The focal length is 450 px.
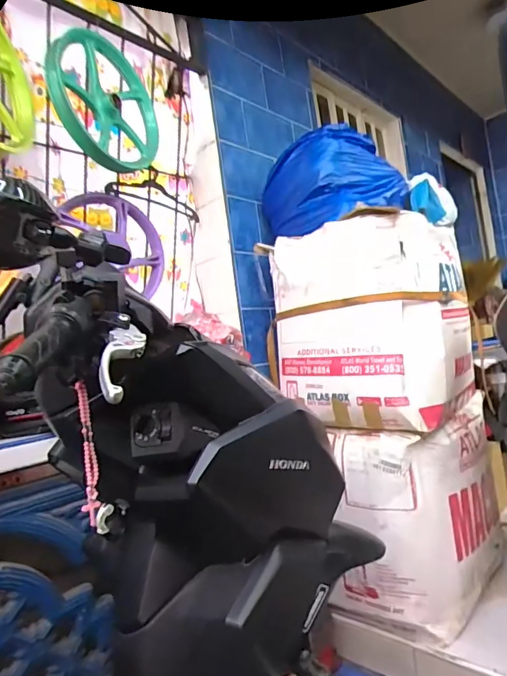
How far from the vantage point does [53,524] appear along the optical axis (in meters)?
1.129

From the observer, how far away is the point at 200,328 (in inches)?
56.87

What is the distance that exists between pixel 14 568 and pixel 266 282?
3.368 ft

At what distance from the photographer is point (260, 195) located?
1.641 metres

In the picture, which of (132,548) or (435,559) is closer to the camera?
(132,548)

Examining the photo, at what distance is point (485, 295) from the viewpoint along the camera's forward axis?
249.0cm

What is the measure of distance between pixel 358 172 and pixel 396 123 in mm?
1312

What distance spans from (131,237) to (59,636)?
3.622 ft

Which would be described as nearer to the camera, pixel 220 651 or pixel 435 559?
pixel 220 651

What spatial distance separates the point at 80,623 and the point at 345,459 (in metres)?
0.808

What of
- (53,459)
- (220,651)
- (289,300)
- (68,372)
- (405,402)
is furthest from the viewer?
(289,300)

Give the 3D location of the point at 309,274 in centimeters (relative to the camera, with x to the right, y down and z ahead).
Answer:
(16.8, -18.9, 134.7)

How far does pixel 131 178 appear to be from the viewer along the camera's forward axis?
1424 mm

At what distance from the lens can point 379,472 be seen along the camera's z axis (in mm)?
1240

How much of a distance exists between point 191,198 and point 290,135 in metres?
0.524

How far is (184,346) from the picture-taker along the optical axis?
1.893ft

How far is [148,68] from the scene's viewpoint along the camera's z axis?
1.414m

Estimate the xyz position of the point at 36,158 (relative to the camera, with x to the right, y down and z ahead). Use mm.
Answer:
(-576, -476, 1200)

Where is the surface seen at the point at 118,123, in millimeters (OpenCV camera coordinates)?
(-378, -600, 1263)

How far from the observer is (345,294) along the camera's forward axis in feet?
4.249

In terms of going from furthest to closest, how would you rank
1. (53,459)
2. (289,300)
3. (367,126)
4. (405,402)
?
(367,126)
(289,300)
(405,402)
(53,459)

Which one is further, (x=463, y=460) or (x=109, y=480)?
(x=463, y=460)

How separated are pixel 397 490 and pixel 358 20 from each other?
2192mm
